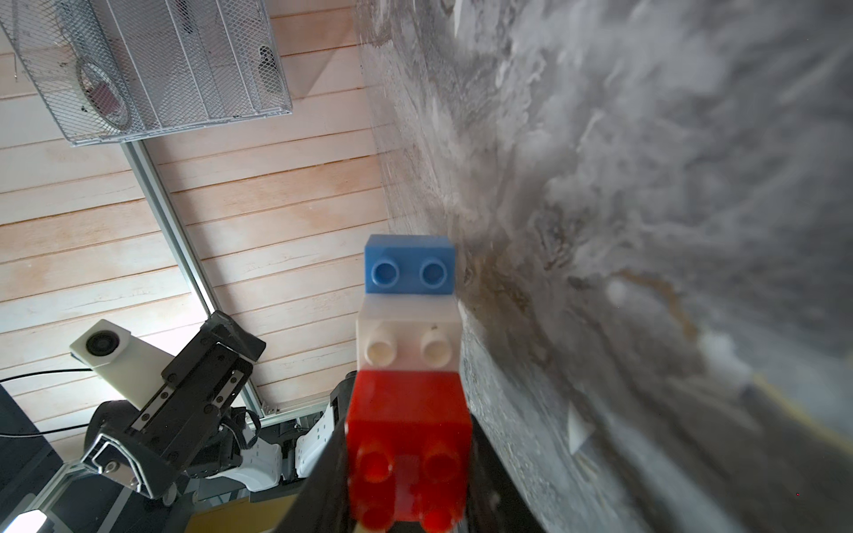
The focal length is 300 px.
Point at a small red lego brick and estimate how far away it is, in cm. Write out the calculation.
Location: (407, 417)
Edges: (348, 450), (469, 453)
Apparent span = √((469 − 348)² + (453 − 450)²) = 121 px
Physical span ≈ 3.0 cm
Depth = focal length × physical span ÷ apparent span = 300 × 3.0 ÷ 121 = 7.4 cm
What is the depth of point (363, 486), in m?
0.07
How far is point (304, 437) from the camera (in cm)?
53.2
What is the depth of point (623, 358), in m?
0.06
